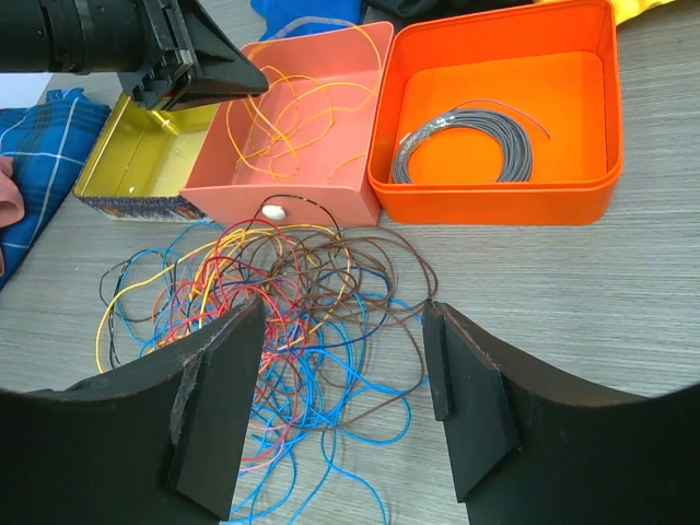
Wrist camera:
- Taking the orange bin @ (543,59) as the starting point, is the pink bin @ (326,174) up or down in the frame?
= down
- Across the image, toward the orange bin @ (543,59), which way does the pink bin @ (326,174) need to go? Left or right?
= right
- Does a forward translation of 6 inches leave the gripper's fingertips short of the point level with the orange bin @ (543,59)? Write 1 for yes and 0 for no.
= 1
